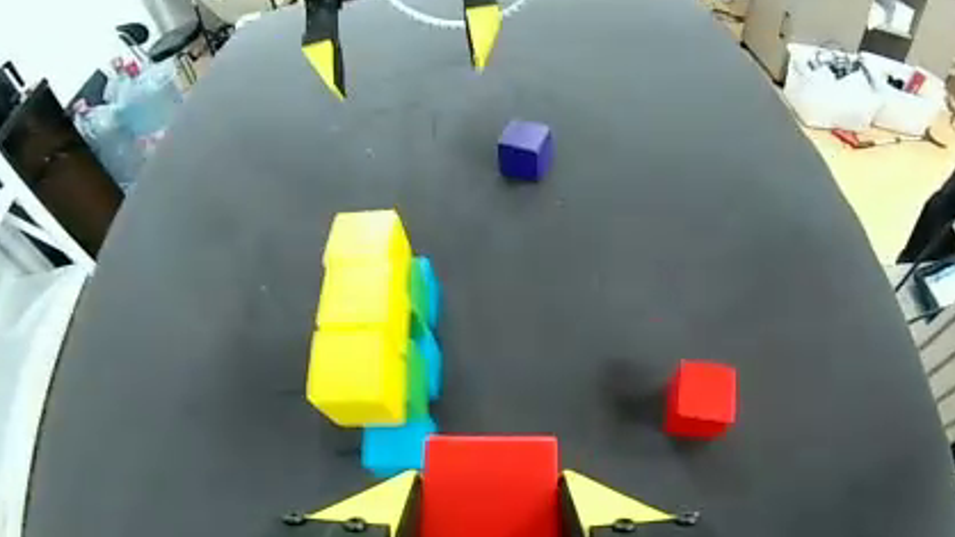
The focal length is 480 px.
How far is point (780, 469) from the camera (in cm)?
22.0
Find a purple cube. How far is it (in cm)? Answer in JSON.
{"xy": [524, 147], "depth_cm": 32.4}
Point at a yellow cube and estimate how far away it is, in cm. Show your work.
Location: (371, 234)
Edges: (330, 237), (405, 237)
Span in pixels = 405 - 330 = 75 px
Actual span ≈ 3.5 cm
Depth = focal length · actual span / span in pixels = 480 · 3.5 / 75 = 22.4 cm
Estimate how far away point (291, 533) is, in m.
0.075
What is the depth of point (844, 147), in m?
1.441
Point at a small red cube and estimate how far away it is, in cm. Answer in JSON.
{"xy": [702, 389], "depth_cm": 22.1}
